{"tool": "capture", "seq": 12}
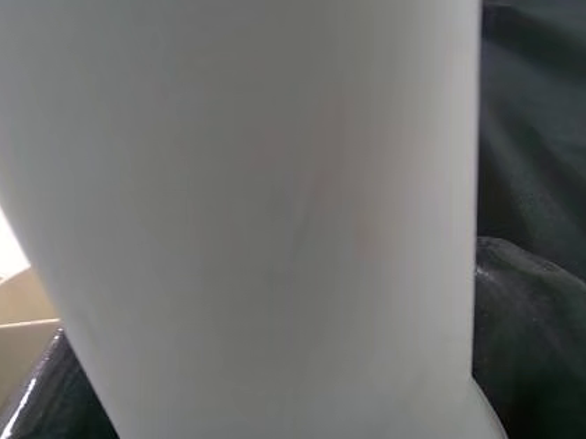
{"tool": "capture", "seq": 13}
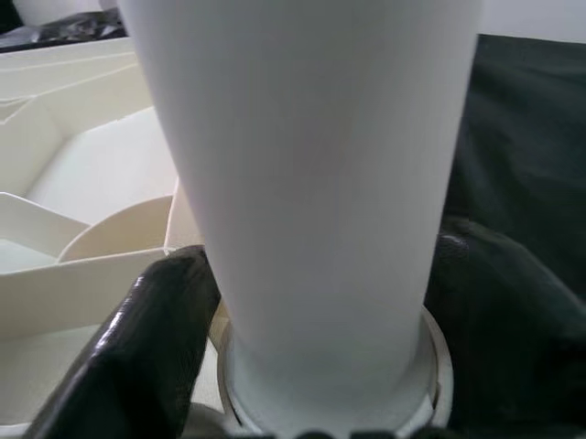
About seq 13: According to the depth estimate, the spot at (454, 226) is 3.0 inches from the camera.
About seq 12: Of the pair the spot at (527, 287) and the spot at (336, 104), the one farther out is the spot at (527, 287).
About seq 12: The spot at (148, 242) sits 2.1 inches from the camera.
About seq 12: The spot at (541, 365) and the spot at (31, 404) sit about 2.2 inches from each other.
